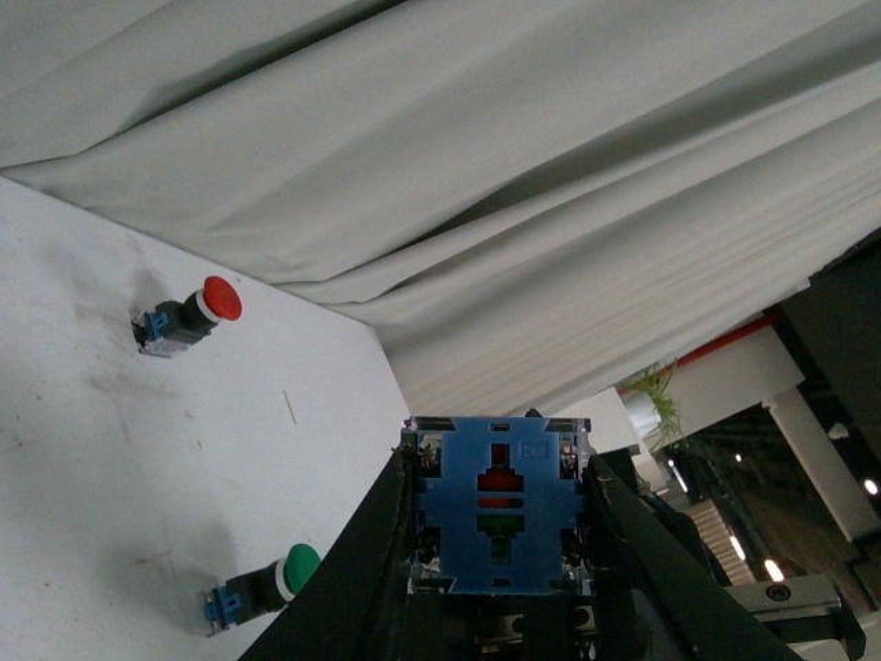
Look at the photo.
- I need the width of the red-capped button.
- 3.4 cm
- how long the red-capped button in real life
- 8.6 cm
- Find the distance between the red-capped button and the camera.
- 42.0 cm
